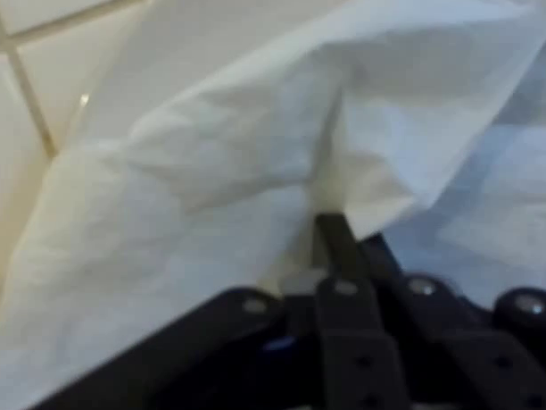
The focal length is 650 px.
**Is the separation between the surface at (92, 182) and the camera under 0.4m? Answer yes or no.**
Yes.

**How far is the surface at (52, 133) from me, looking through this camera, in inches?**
Approx. 6.9in.

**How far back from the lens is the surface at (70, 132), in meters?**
Approx. 0.173m.

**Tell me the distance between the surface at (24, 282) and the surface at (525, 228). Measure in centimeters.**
Approx. 13.4cm.

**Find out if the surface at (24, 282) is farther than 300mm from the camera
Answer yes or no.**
No.

